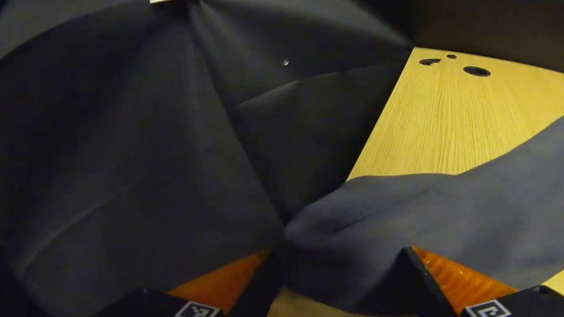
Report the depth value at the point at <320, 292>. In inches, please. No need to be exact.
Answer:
6 in
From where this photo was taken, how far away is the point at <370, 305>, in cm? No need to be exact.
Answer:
12 cm
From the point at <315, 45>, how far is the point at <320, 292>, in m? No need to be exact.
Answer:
0.50 m
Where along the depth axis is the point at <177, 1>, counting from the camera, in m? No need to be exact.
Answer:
0.35 m
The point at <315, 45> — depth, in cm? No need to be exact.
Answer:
48 cm
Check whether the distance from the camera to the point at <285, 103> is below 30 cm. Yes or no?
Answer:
no
